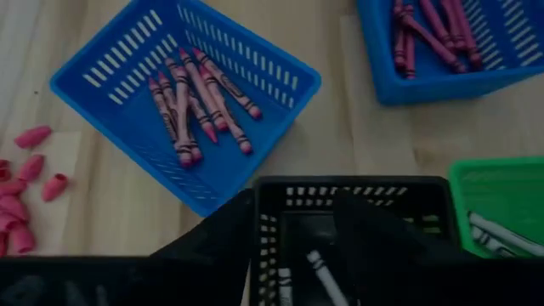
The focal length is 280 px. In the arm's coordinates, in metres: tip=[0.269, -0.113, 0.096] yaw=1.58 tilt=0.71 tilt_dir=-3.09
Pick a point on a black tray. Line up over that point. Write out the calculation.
Black tray: at (306, 228)
Spot straight below the gripper: (293, 229)
Gap right in the picture ≈ 0.009 m
Gap up in the picture ≈ 0.001 m
Picture right, in the arm's axes = (cos(yaw), sin(yaw)) = (cos(1.58), sin(1.58)) = (-0.009, 1.000)
Picture up, in the arm's axes = (-sin(yaw), cos(yaw)) = (-1.000, -0.009)
Move = gap right × picture right + gap up × picture up = 0.009 × (-0.009, 1.000) + 0.001 × (-1.000, -0.009) = (-0.001, 0.009) m
Target = tip + move = (0.269, -0.113) + (-0.001, 0.009) = (0.268, -0.104) m
Length of the move = √((-0.001)² + 0.009²) = 0.009 m
Lined up already (within 0.02 m)? 0.009 < 0.02, so yes
